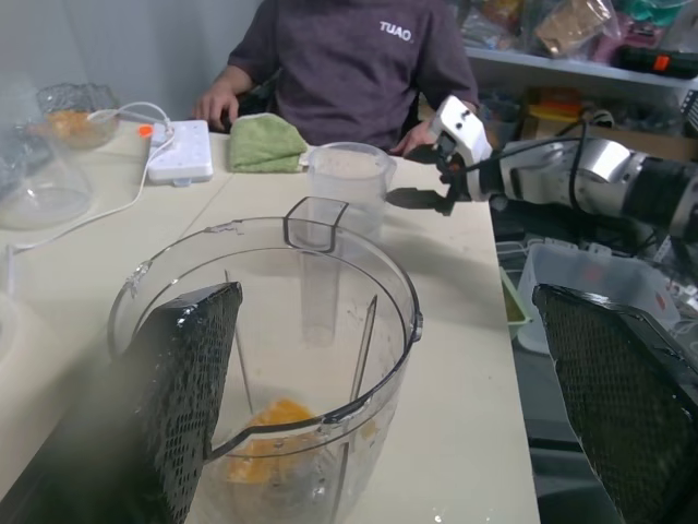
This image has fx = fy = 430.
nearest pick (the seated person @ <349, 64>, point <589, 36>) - the seated person @ <349, 64>
